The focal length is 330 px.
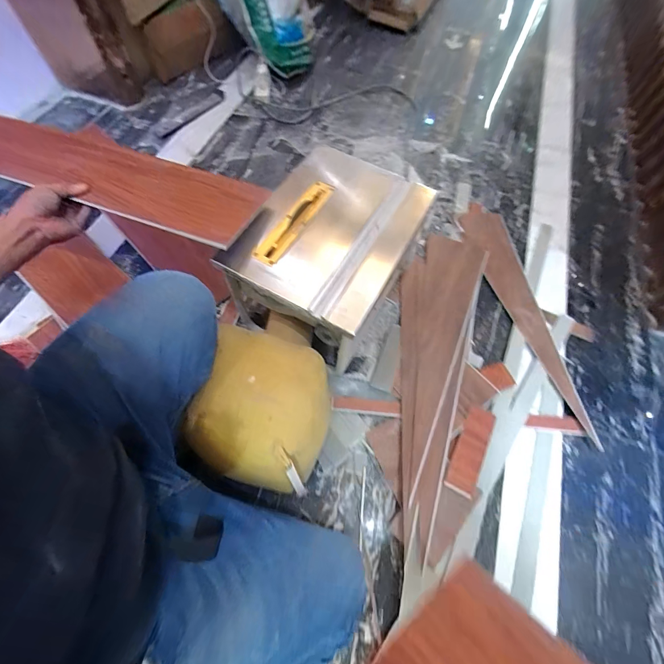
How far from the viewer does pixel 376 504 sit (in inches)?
27.48

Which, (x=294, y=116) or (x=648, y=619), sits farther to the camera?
(x=294, y=116)

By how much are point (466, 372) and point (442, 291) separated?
0.822 feet

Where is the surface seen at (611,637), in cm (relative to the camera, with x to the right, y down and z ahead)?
(53.4, 58.3, 62.5)

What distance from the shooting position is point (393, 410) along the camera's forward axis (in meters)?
0.768

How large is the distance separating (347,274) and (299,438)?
302mm

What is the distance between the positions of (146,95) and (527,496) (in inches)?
75.94

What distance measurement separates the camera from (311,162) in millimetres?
1230

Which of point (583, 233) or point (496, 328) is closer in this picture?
point (496, 328)

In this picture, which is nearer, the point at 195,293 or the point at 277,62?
the point at 195,293

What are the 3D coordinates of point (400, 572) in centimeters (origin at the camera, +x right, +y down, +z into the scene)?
(13.5, 47.3, 64.6)

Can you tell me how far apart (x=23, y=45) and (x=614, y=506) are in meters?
2.429

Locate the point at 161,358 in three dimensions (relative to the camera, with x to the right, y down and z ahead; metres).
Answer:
(-0.222, 0.034, 0.427)

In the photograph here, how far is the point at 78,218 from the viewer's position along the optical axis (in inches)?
23.77

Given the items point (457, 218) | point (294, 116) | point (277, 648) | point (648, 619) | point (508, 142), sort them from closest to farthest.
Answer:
1. point (277, 648)
2. point (648, 619)
3. point (457, 218)
4. point (508, 142)
5. point (294, 116)

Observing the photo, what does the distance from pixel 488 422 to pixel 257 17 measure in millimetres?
1860

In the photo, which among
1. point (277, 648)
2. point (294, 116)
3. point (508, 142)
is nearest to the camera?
point (277, 648)

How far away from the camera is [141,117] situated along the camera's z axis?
137.4cm

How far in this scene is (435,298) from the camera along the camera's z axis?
0.925 m

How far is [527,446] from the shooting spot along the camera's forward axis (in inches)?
30.15

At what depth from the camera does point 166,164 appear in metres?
0.692

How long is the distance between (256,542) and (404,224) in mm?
590

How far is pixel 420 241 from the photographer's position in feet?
3.481
